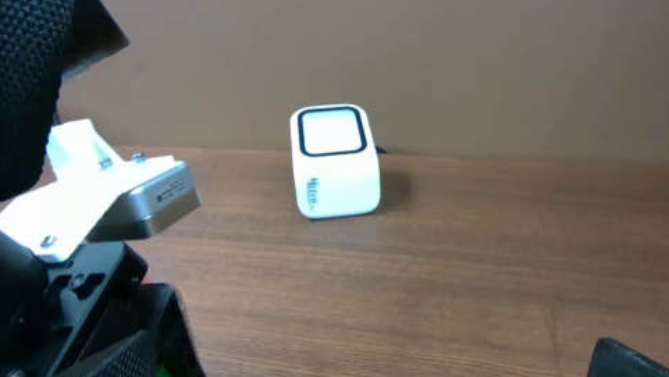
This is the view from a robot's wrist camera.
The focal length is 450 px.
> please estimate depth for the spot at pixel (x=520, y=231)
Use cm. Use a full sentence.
The spot at pixel (x=520, y=231) sits 43.7 centimetres from the camera.
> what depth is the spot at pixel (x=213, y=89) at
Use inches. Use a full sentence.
The z-distance from the camera to the spot at pixel (x=213, y=89) is 25.6 inches.
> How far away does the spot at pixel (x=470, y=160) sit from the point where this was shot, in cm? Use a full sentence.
The camera is separated from the spot at pixel (x=470, y=160) by 59.0 centimetres.
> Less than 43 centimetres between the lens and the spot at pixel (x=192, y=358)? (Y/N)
Y
